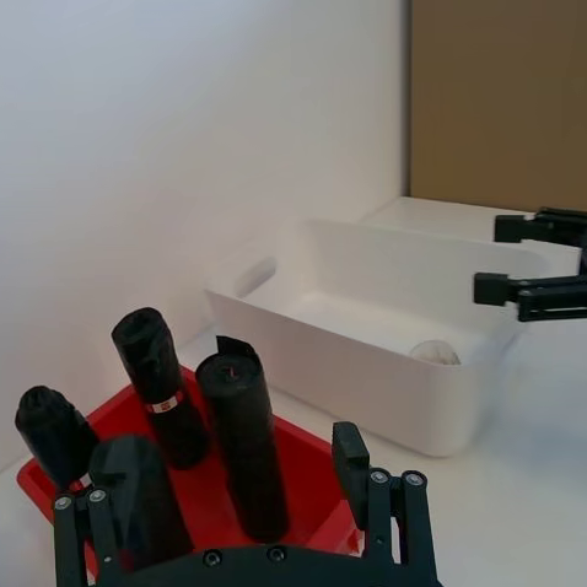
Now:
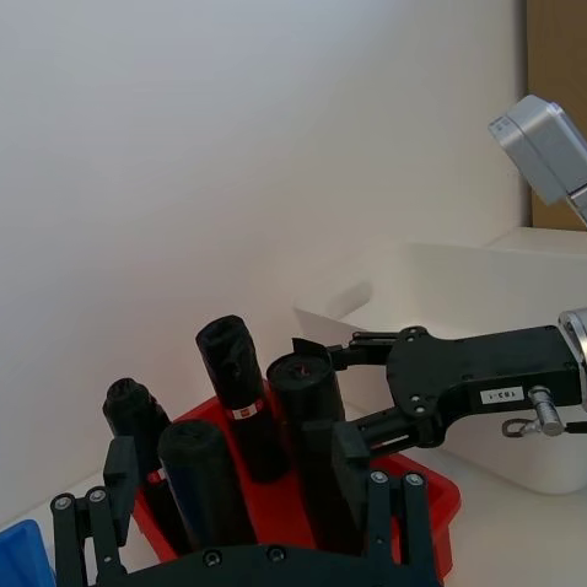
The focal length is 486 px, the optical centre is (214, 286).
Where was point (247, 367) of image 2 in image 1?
[167, 362]
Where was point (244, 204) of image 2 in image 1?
[149, 180]
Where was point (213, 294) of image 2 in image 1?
[119, 276]
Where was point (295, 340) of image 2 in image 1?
[219, 338]
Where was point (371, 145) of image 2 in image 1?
[273, 117]
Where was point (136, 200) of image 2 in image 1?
[32, 179]
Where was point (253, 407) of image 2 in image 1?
[173, 399]
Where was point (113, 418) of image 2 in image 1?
[28, 432]
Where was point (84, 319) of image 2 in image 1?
out of view
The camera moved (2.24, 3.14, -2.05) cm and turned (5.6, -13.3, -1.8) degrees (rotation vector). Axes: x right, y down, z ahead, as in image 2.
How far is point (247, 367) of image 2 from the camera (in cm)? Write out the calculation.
Match in image 1: (167, 362)
Lens distortion: small
Without the rotation = (167, 362) rotated by (-5.6, 13.3, 1.8) degrees = (277, 412)
Shift in y = 412 - 367 = 45 px
Pixels from centre = 412 - 286 = 126 px
Depth = (focal length * move down - pixels from centre * move ahead) / shift = (486 * 3.14 - 126 * (-2.05)) / 45 = (1526.04 - (-258.3)) / 45 = 1784.34 / 45 = 39.7 cm
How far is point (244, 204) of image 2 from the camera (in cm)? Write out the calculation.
Match in image 1: (149, 180)
Lens distortion: small
Without the rotation = (149, 180) rotated by (-5.6, 13.3, 1.8) degrees = (265, 229)
Shift in y = 229 - 204 = 25 px
Pixels from centre = 229 - 286 = -57 px
Depth = (focal length * move down - pixels from centre * move ahead) / shift = (486 * 3.14 - (-57) * (-2.05)) / 25 = (1526.04 - 116.85) / 25 = 1409.19 / 25 = 56.4 cm
